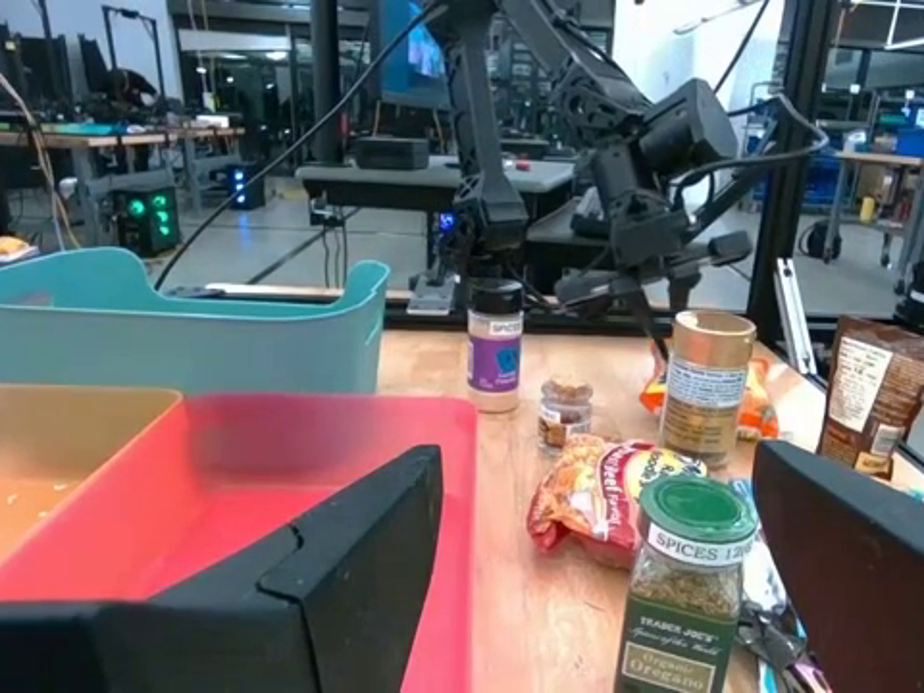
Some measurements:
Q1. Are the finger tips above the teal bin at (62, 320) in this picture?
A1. no

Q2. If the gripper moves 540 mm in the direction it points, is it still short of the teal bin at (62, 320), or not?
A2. no

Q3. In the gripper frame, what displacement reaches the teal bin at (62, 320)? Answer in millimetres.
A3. left 296 mm, then down 53 mm, then forward 257 mm

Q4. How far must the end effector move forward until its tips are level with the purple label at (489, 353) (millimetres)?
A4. 402 mm

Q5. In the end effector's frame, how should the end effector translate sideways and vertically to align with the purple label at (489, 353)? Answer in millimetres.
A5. left 51 mm, then down 126 mm

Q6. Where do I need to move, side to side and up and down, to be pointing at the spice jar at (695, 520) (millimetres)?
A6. right 46 mm, then down 75 mm

